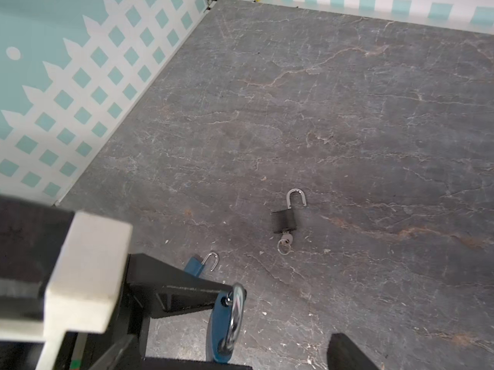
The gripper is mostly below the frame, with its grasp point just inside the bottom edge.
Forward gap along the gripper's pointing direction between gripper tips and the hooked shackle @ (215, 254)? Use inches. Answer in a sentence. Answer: Ignoring sideways offset, the hooked shackle @ (215, 254) is ahead of the fingertips along the gripper's axis by 10.1 in.
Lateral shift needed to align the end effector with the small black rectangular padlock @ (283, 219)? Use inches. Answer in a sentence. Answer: The arm's lateral step to align the jaws with the small black rectangular padlock @ (283, 219) is 2.9 in right.
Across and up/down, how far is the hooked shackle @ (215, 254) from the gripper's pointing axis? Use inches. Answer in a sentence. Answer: The sideways and vertical offset from the gripper's axis to the hooked shackle @ (215, 254) is 1.0 in left and 5.9 in down.
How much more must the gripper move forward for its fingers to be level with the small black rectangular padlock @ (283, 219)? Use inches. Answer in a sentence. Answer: Looking down the gripper's axis, the fingertips are behind the small black rectangular padlock @ (283, 219) by 10.1 in.
